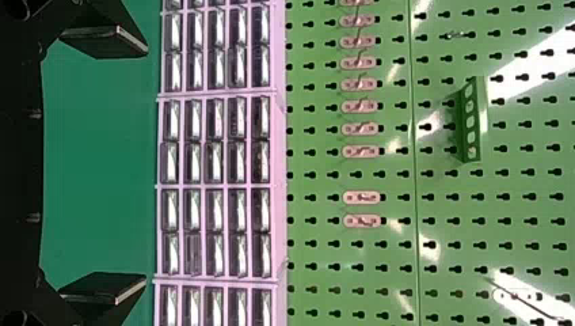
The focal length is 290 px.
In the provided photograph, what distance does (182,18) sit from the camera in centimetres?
55.1

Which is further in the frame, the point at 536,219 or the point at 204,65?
the point at 536,219

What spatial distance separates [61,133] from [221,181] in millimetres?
238

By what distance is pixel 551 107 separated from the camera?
0.596 meters

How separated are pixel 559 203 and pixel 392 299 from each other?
15.21 inches

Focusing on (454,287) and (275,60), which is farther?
(454,287)

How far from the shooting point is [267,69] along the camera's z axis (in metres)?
0.522

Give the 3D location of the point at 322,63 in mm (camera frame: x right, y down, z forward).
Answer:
(75, -233, 666)

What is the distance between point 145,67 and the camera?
1.684 ft

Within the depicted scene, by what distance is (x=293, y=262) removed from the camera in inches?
25.42

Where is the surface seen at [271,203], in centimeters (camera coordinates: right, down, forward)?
(-2.9, 6.5, 50.8)

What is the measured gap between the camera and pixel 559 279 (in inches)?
22.53

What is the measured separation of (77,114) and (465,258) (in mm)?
721

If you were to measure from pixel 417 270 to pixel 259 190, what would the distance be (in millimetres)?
378

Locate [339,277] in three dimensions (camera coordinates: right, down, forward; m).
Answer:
(0.109, 0.241, 0.629)

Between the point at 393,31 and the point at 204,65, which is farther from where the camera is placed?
the point at 393,31

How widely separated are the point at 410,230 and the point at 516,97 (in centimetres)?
35.6

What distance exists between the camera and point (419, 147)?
24.62 inches

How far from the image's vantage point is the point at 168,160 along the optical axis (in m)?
0.526

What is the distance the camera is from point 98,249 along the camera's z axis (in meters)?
0.401

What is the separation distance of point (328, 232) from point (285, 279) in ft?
0.438
